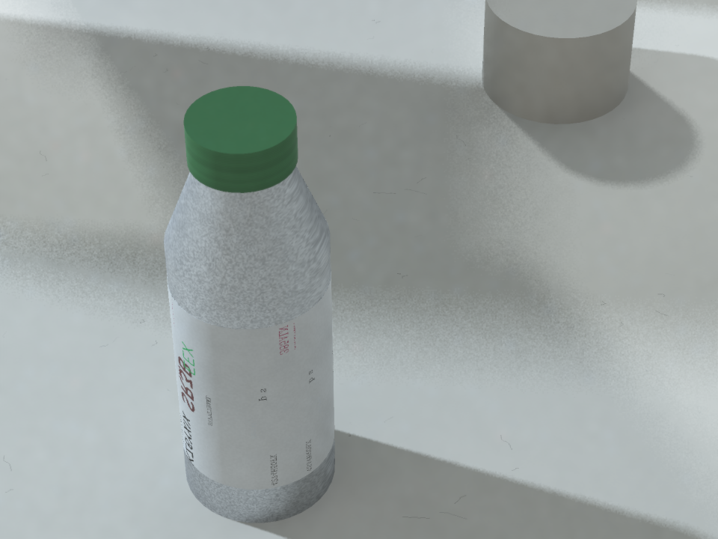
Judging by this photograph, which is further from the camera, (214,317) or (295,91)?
(295,91)

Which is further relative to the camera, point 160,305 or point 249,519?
point 160,305

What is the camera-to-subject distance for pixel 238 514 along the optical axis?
22.89 inches

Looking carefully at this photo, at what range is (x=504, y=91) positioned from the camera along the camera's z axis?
0.734 meters

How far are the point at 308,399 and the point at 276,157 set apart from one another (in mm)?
85

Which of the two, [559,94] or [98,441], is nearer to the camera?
[98,441]

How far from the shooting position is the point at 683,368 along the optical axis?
632 millimetres

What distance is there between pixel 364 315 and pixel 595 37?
0.470 ft

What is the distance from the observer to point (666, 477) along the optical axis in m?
0.596

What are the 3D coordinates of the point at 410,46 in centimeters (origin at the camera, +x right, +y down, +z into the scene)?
(2.0, -8.9, 77.1)

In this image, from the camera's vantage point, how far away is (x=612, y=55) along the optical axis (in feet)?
2.359

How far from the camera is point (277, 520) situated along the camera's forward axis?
583 millimetres

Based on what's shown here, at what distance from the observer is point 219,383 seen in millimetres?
546

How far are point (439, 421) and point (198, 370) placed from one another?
100mm

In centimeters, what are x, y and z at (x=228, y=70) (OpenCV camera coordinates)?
(-5.1, -7.8, 75.9)

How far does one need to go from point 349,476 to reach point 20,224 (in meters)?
0.170

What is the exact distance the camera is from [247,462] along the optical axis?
565 millimetres
